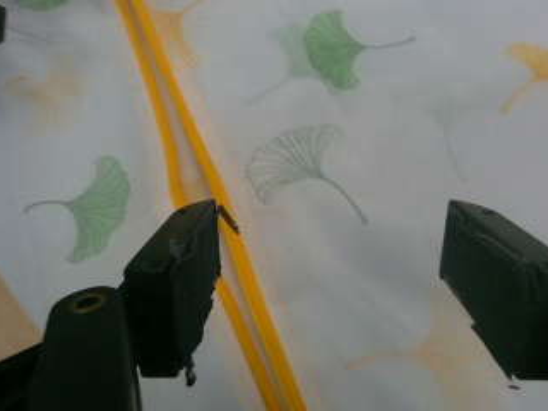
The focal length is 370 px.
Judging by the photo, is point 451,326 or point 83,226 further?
point 83,226

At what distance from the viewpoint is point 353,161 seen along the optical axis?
183 mm

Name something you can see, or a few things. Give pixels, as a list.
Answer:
- orange zip (220,225)

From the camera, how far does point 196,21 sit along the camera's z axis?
225 mm

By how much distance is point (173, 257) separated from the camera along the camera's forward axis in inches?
2.87

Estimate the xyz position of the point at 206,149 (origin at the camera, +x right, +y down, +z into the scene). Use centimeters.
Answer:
(-3.4, -2.8, 19.2)

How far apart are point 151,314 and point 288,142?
0.436ft

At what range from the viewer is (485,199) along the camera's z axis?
16.9cm

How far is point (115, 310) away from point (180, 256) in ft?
0.05

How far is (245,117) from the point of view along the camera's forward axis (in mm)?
197

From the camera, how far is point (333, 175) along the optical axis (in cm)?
18.1

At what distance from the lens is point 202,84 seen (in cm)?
20.7

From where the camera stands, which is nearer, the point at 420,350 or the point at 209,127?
the point at 420,350

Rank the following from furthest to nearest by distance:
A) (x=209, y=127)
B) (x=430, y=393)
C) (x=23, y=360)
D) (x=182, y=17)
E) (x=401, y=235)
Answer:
(x=182, y=17) > (x=209, y=127) > (x=401, y=235) > (x=430, y=393) > (x=23, y=360)

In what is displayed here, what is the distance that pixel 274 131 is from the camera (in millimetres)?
192

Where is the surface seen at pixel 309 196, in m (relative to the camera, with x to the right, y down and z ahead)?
(0.017, -0.005, 0.178)

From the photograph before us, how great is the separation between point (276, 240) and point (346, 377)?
0.07m

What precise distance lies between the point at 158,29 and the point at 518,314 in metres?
0.23
